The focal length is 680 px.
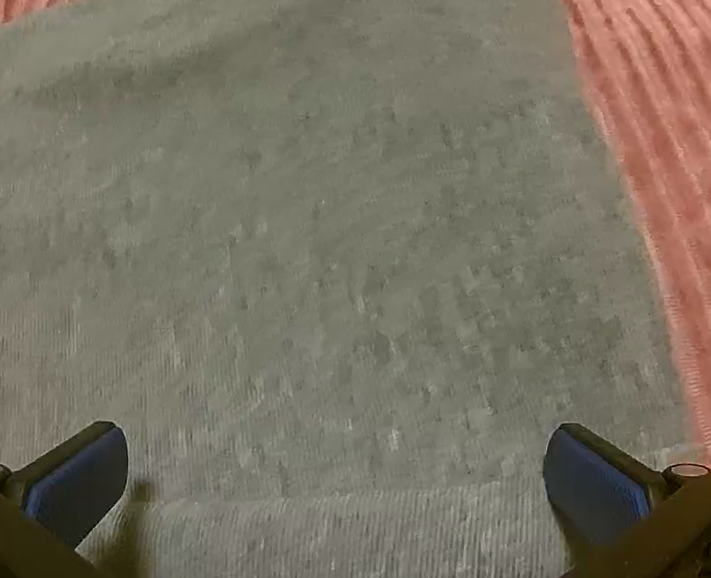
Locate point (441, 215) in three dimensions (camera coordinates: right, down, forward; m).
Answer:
(0.023, -0.020, 0.181)

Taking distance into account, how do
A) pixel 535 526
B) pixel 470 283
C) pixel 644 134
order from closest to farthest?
pixel 535 526
pixel 470 283
pixel 644 134

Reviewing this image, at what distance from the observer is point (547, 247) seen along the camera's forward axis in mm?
172

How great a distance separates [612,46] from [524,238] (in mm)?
116

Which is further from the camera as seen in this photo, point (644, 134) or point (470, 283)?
point (644, 134)

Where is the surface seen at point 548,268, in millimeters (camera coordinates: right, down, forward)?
(49, -5, 170)

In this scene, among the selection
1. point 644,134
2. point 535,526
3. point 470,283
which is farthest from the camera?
point 644,134

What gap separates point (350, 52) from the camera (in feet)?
0.666

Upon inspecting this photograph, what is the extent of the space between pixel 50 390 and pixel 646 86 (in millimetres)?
227

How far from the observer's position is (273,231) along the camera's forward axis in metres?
0.188

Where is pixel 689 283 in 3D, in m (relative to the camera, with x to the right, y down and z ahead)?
(0.107, -0.001, 0.199)

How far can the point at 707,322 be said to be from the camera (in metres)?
0.194

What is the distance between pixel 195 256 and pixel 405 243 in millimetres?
60

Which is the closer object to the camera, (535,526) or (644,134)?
(535,526)

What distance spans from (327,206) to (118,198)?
6.7 cm

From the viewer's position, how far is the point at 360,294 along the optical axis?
0.177m

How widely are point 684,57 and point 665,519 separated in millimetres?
214

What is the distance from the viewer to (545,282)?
16.8cm

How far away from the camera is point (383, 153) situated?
0.627 ft

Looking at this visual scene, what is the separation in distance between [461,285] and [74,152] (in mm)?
133

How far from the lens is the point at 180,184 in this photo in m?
0.199

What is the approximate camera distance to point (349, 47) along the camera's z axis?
204 millimetres
